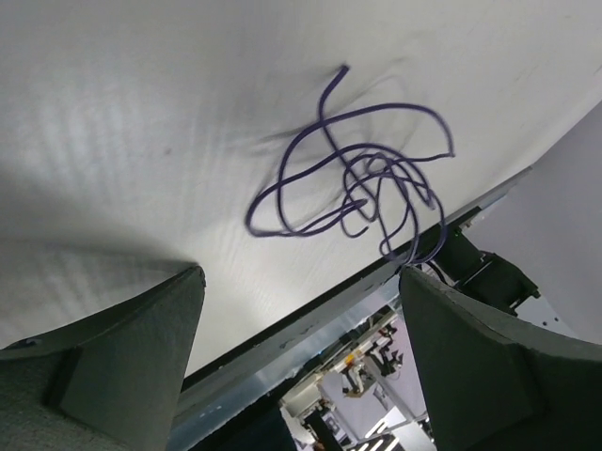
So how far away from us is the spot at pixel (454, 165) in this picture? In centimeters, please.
26.6 cm.
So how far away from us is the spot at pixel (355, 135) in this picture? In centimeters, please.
13.5 cm.
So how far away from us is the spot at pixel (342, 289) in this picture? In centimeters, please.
40.6 cm.
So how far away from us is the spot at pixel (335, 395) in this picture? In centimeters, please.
427.8 cm.
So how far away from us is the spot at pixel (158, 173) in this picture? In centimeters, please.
8.9 cm.
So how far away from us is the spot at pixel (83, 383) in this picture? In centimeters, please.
6.9 cm.
